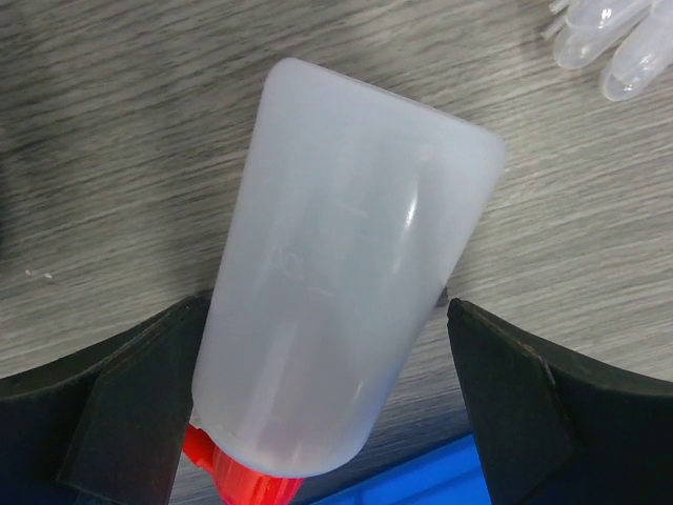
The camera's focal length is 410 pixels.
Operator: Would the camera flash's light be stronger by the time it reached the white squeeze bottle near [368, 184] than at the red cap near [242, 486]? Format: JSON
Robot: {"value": "yes"}
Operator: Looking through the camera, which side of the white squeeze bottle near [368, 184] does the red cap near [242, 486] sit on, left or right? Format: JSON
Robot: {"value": "left"}
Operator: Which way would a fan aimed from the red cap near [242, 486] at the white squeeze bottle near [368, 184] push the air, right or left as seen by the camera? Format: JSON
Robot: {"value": "right"}
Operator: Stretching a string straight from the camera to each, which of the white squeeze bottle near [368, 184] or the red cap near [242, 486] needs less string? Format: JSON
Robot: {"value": "the white squeeze bottle"}
